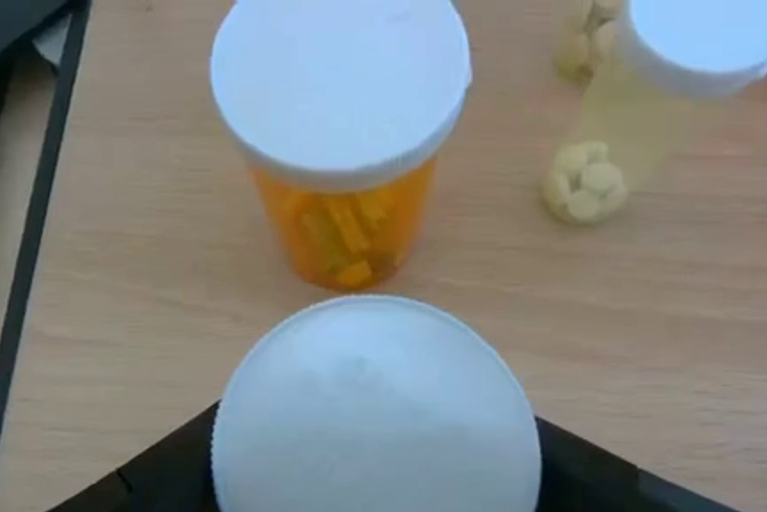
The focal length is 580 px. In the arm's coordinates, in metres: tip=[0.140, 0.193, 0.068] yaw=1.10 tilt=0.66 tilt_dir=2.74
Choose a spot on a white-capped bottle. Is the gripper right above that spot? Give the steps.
White-capped bottle: at (376, 461)
Where the gripper would land: (356, 424)
Offset right in the picture: about 0.001 m
Offset up in the picture: about -0.009 m
Picture right, in the arm's axes = (cos(yaw), sin(yaw)) = (cos(1.10), sin(1.10)) = (0.454, 0.891)
Picture up, in the arm's axes = (-sin(yaw), cos(yaw)) = (-0.891, 0.454)
Move = offset right * picture right + offset up * picture up = 0.001 * (0.454, 0.891) + (-0.009) * (-0.891, 0.454) = (0.008, -0.003) m
New position = tip + move = (0.140, 0.193) + (0.008, -0.003) = (0.148, 0.190) m
Distance to move = sqrt(0.008^2 + (-0.003)^2) = 0.009 m
Lined up (within 0.02 m)? 0.009 < 0.02, so yes
